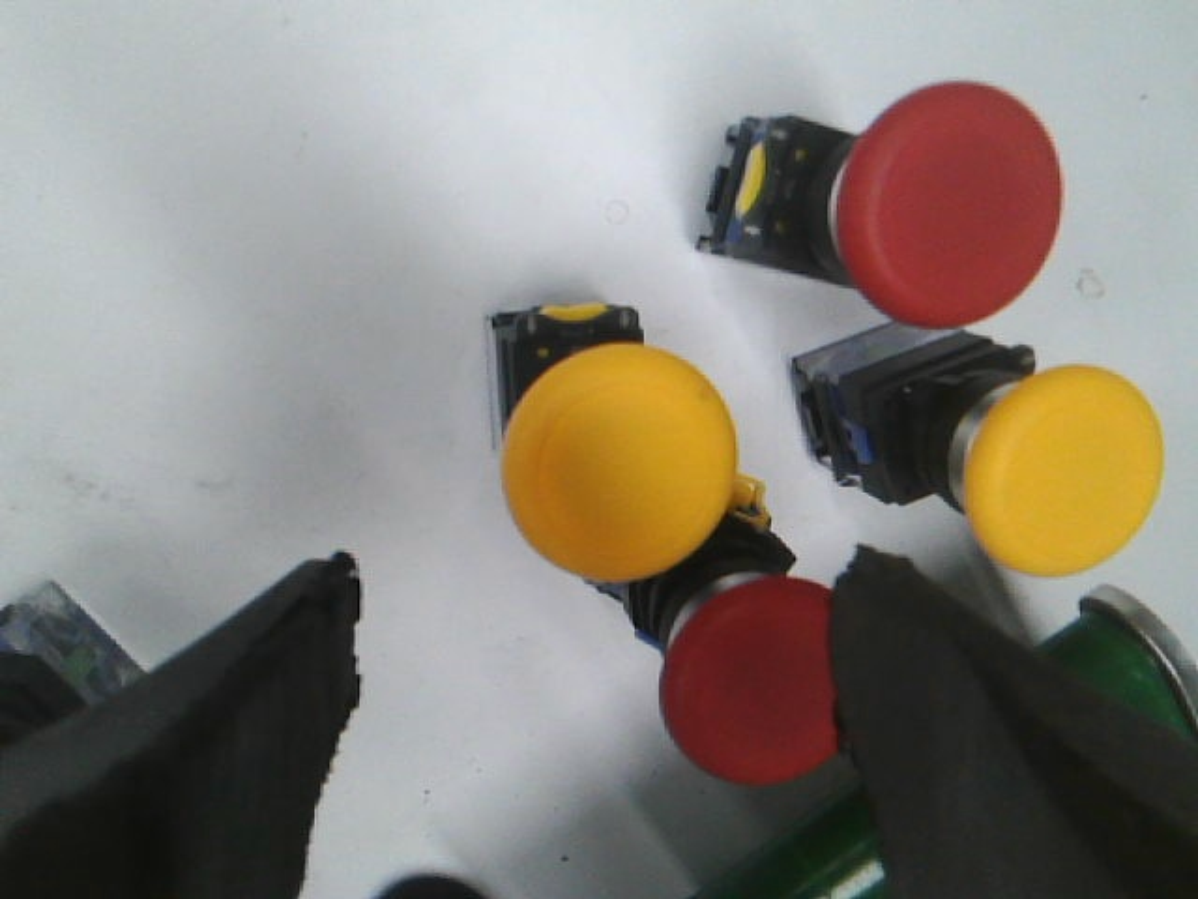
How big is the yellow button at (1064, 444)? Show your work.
True span ≈ 3.7 cm
Endpoints: (1064, 368), (1064, 574)
Apparent span = 574 − 368 = 206 px
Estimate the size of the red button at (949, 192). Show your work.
True span ≈ 3.8 cm
Endpoints: (949, 83), (949, 326)
Apparent span = 326 − 83 = 243 px
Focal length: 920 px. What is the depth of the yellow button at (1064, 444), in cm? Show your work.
Depth = focal length × true span / apparent span = 920 × 3.7 / 206 = 16.5 cm
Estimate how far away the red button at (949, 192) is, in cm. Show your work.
Depth = focal length × true span / apparent span = 920 × 3.8 / 243 = 14.4 cm
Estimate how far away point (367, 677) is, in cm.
22.2
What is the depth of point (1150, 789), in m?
0.067
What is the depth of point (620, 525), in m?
0.145
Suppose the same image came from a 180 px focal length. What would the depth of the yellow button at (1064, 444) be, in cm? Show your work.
Depth = focal length × true span / apparent span = 180 × 3.7 / 206 = 3.2 cm
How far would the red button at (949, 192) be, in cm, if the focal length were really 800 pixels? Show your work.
Depth = focal length × true span / apparent span = 800 × 3.8 / 243 = 12.5 cm
